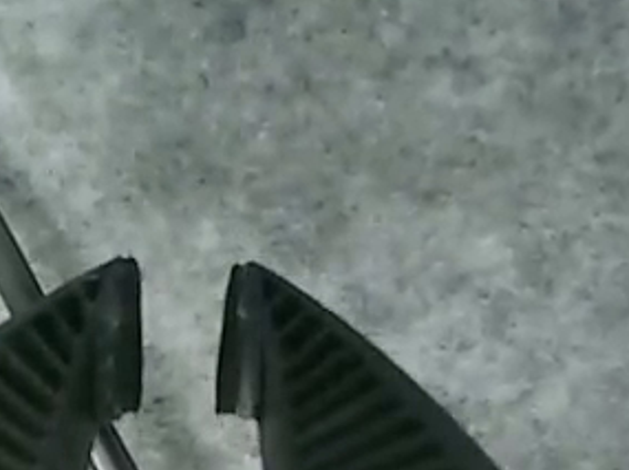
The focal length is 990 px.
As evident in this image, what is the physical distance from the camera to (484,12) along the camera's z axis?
128 millimetres

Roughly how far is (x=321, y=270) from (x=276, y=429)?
0.037 m

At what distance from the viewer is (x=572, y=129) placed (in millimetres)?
133

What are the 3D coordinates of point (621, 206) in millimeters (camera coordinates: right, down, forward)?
(41, -4, 137)

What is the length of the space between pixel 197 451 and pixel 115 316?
3.8cm

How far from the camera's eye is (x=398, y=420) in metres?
0.102

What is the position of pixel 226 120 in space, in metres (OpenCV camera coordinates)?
(-0.012, -0.015, 0.131)

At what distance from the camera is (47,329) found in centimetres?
11.2

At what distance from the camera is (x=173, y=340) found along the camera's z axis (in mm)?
140

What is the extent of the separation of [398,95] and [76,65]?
1.68 inches

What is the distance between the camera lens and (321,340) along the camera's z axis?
113mm

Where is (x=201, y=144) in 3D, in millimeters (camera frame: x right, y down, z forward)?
(-15, -12, 132)

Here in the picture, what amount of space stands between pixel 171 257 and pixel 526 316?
49mm

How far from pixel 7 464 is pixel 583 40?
87 mm

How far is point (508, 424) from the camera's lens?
0.476 feet

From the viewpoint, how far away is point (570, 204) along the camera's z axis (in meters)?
0.136

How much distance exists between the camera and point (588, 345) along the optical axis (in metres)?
0.142
